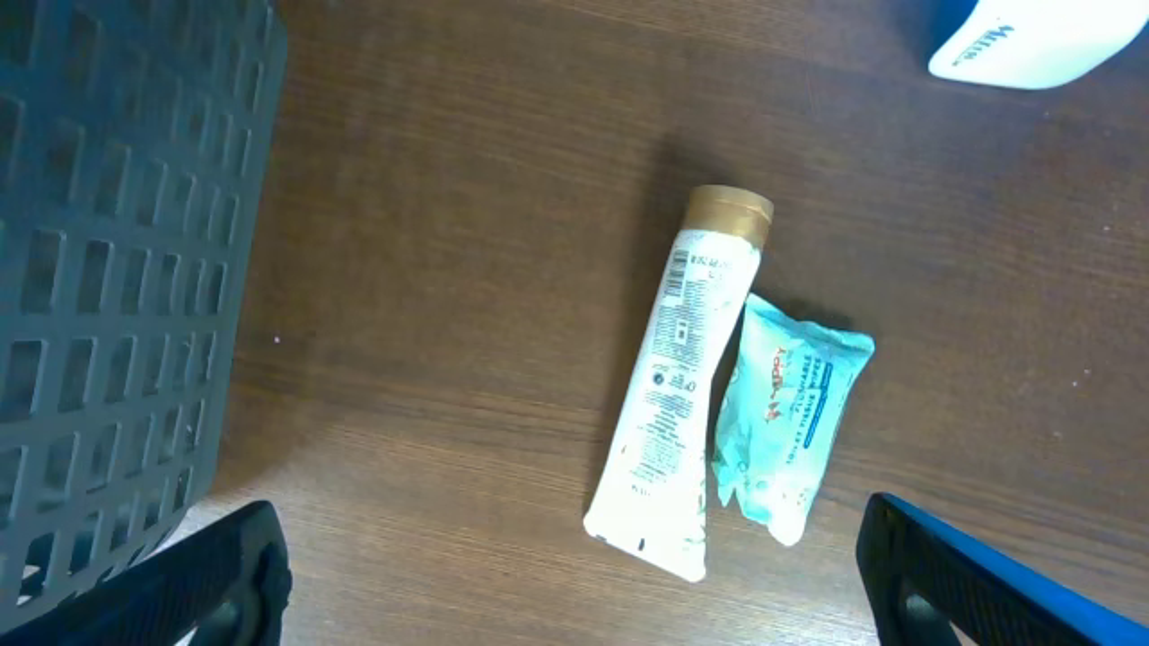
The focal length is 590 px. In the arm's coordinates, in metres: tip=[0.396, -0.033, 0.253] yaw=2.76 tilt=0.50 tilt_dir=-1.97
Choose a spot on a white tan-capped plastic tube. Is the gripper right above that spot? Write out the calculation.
White tan-capped plastic tube: at (649, 505)
Where the gripper would land: (568, 396)
Gap right in the image ~ 0.045 m
Gap up in the image ~ -0.056 m
Image right, in the arm's axes = (cos(yaw), sin(yaw)) = (cos(2.76), sin(2.76)) = (-0.928, 0.372)
Image up, in the arm's axes = (-sin(yaw), cos(yaw)) = (-0.372, -0.928)
Move = gap right * image right + gap up * image up = 0.045 * (-0.928, 0.372) + (-0.056) * (-0.372, -0.928) = (-0.021, 0.069) m
Target = tip + move = (0.396, -0.033) + (-0.021, 0.069) = (0.375, 0.036) m
Distance to move = sqrt((-0.021)**2 + 0.069**2) = 0.072 m
Lined up (within 0.02 m)? 0.072 >= 0.02, so no
